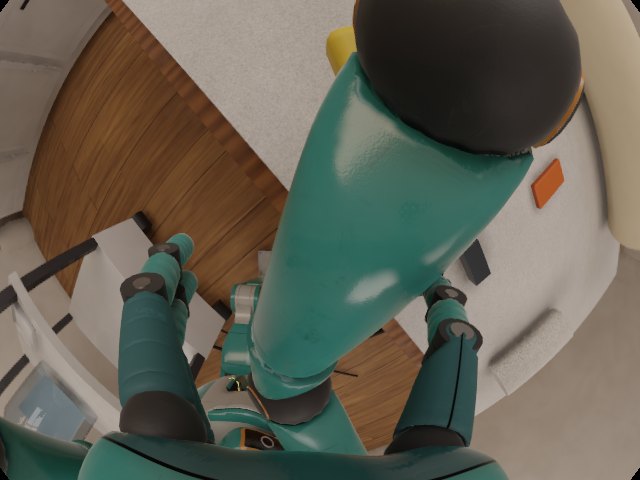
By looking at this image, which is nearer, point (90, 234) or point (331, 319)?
point (331, 319)

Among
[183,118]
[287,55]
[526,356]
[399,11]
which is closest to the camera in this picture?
[399,11]

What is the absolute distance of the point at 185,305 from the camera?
10.0 centimetres

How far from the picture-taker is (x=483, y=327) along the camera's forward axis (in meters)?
0.45

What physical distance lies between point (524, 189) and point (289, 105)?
46.2cm

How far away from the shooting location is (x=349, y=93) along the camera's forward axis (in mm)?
62

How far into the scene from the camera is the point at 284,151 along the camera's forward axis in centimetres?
32.2

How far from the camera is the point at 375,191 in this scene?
6.1 cm

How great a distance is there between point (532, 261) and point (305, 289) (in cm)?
59.2

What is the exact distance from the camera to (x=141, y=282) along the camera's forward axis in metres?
0.06

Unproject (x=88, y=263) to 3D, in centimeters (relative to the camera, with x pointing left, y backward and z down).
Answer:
(109.1, -73.0, 11.1)

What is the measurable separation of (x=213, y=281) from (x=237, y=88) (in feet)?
3.77

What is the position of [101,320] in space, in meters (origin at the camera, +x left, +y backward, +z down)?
(1.189, -0.843, 0.438)

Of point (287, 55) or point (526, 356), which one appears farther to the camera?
point (526, 356)

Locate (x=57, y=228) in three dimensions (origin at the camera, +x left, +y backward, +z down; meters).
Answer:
(2.181, -1.083, -0.096)

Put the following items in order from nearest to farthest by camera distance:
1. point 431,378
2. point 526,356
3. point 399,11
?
point 399,11 < point 431,378 < point 526,356

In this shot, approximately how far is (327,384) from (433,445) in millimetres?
207

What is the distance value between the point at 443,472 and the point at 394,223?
2.25 inches

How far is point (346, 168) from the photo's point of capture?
0.209 feet

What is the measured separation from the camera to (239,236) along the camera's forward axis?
1.14 m

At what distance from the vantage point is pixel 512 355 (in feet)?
1.44

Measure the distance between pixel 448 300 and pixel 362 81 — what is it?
0.320 ft
